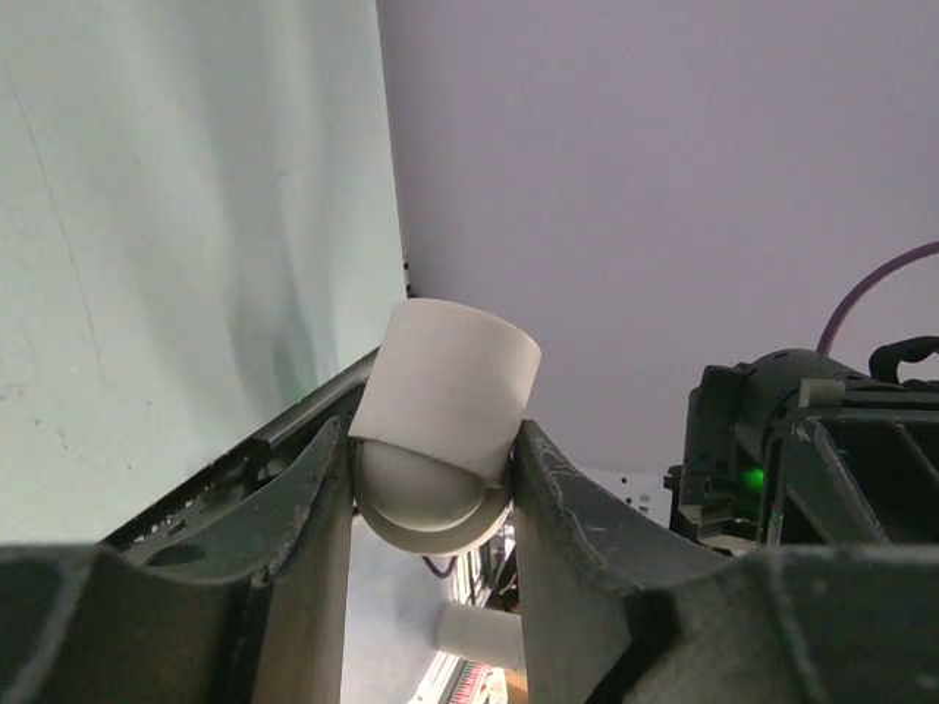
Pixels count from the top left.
Question: Compute the real length of the short white elbow fitting.
(1) 9 cm
(2) 5 cm
Answer: (2)

Question: Give your best guess for how wide the short white elbow fitting is.
(1) 2 cm
(2) 3 cm
Answer: (2)

